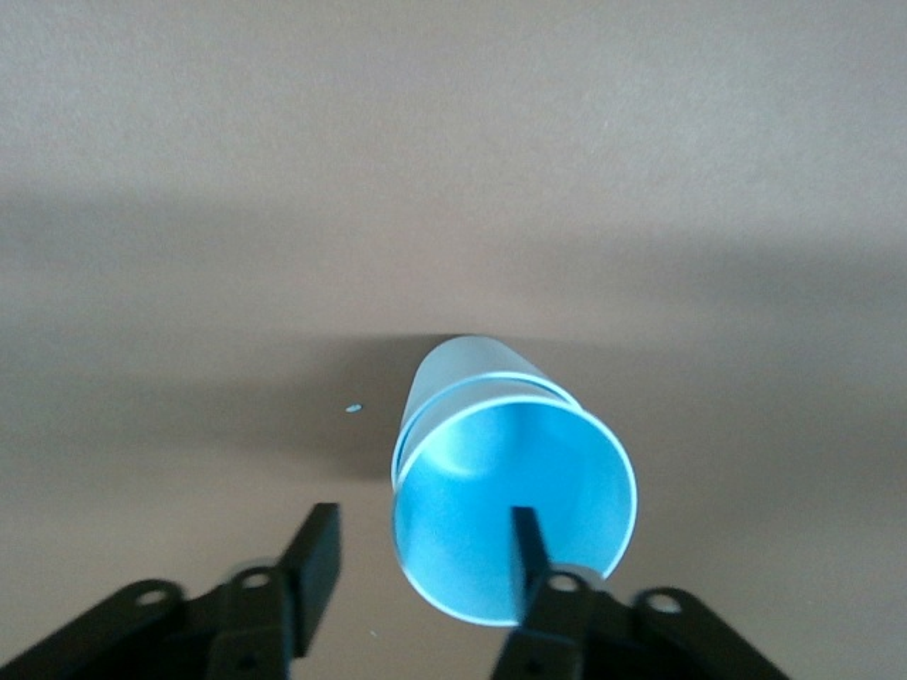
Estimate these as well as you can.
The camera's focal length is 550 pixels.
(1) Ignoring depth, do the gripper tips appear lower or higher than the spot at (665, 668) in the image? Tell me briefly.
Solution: The gripper tips are higher in the image.
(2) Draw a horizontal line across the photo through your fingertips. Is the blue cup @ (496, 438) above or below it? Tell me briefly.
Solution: The blue cup @ (496, 438) appears above the fingertips in the photo.
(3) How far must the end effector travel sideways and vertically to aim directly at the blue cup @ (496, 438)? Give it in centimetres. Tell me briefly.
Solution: Approximately 2.9 centimetres to the right and 0.8 centimetres up.
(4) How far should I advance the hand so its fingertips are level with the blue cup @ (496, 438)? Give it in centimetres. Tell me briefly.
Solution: 10.7 centimetres forward.
